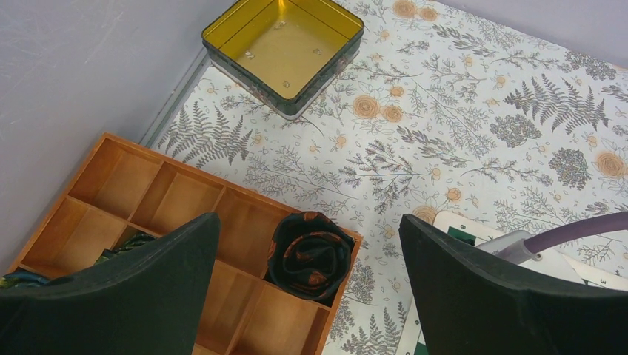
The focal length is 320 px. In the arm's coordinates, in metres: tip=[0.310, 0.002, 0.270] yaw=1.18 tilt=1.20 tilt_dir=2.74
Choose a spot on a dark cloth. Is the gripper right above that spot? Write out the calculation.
Dark cloth: at (310, 249)
Going straight down, the gripper lands at: (308, 260)
Gap right in the image ≈ 0.002 m
Gap up in the image ≈ 0.012 m
Image right, in the arm's axes = (cos(yaw), sin(yaw)) = (cos(1.18), sin(1.18)) = (0.381, 0.925)
Image up, in the arm's axes = (-sin(yaw), cos(yaw)) = (-0.925, 0.381)
Move = gap right × image right + gap up × image up = 0.002 × (0.381, 0.925) + 0.012 × (-0.925, 0.381) = (-0.010, 0.006) m
New position = tip + move = (0.310, 0.002) + (-0.010, 0.006) = (0.300, 0.008) m
Distance to move = √((-0.010)² + 0.006²) = 0.012 m
Lined up (within 0.02 m)? 0.012 < 0.02, so yes
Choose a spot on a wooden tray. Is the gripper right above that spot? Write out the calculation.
Wooden tray: at (247, 307)
Going straight down, the gripper lands at: (308, 260)
Gap right in the image ≈ -0.065 m
Gap up in the image ≈ -0.050 m
Image right, in the arm's axes = (cos(yaw), sin(yaw)) = (cos(1.18), sin(1.18)) = (0.381, 0.925)
Image up, in the arm's axes = (-sin(yaw), cos(yaw)) = (-0.925, 0.381)
Move = gap right × image right + gap up × image up = -0.065 × (0.381, 0.925) + (-0.050) × (-0.925, 0.381) = (0.021, -0.079) m
New position = tip + move = (0.310, 0.002) + (0.021, -0.079) = (0.331, -0.077) m
Distance to move = √(0.021² + (-0.079)²) = 0.082 m
Lined up (within 0.02 m)? 0.082 ≥ 0.02, so no
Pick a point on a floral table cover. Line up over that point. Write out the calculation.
Floral table cover: at (467, 122)
Going straight down, the gripper lands at: (308, 260)
Gap right in the image ≈ 0.231 m
Gap up in the image ≈ 0.202 m
Image right, in the arm's axes = (cos(yaw), sin(yaw)) = (cos(1.18), sin(1.18)) = (0.381, 0.925)
Image up, in the arm's axes = (-sin(yaw), cos(yaw)) = (-0.925, 0.381)
Move = gap right × image right + gap up × image up = 0.231 × (0.381, 0.925) + 0.202 × (-0.925, 0.381) = (-0.099, 0.291) m
New position = tip + move = (0.310, 0.002) + (-0.099, 0.291) = (0.211, 0.293) m
Distance to move = √((-0.099)² + 0.291²) = 0.307 m
Lined up before moving (within 0.02 m)? 0.307 ≥ 0.02, so no
